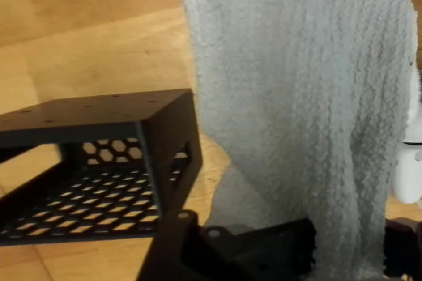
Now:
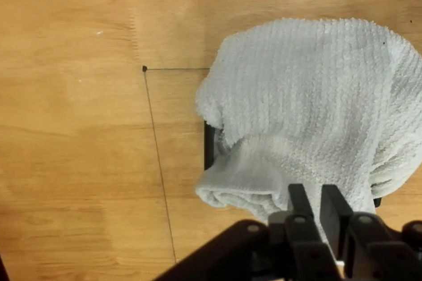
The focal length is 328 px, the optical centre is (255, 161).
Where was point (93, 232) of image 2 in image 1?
out of view
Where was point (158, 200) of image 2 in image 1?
[35, 262]
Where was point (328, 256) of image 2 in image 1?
on the gripper
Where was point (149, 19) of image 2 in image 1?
out of view
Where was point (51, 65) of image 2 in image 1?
out of view
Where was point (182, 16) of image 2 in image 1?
out of view
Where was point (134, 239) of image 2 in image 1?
out of view
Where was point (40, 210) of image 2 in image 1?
out of view
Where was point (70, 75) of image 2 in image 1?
out of view
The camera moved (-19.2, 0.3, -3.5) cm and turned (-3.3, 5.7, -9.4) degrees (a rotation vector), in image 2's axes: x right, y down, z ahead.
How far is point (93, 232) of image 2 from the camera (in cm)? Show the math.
In image 1: out of view, so can't triangulate
Depth by eye ≈ 41.5 cm
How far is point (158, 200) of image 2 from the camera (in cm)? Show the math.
In image 1: (35, 262)
Lens distortion: small
With the camera's turn undone = (35, 262) rotated by (3.3, -5.7, 9.4) degrees = (-26, 207)
Shift in x = -26 - 158 = -184 px
Pixels from centre = -26 - 255 = -281 px
Depth = (focal length × move right - pixels from centre × move ahead) / shift = (328 × (-19.2) - (-281) × (-3.5)) / (-184) = (-6297.6 - 983.5) / (-184) = -7281.1 / (-184) = 39.6 cm
